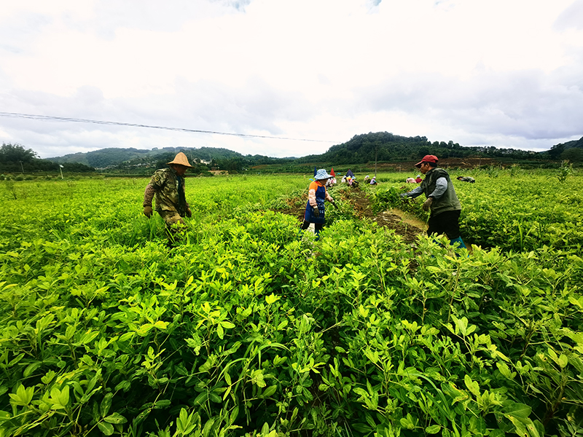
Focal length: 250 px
Query: Work out how far the camouflage jacket is from the camera's viewpoint. In feet, please. Just the number.
Result: 12.7
